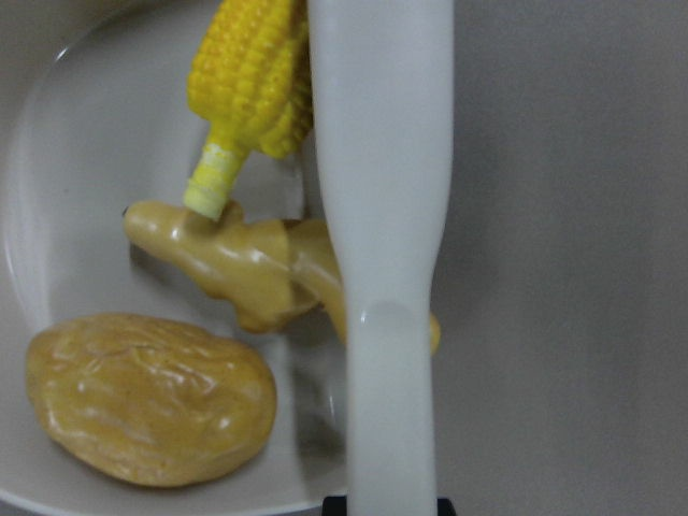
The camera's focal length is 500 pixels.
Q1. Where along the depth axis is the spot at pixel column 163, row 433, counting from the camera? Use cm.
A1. 17.2 cm

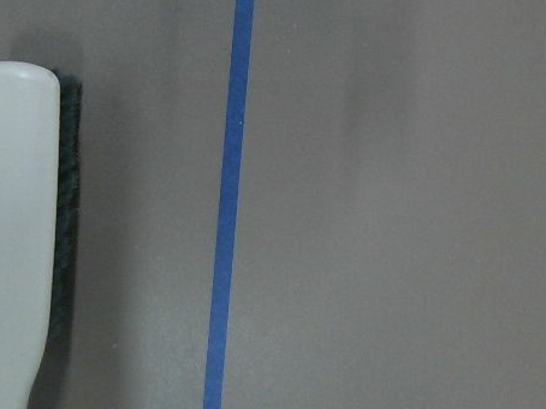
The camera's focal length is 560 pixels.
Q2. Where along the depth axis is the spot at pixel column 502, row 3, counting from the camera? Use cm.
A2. 30.7 cm

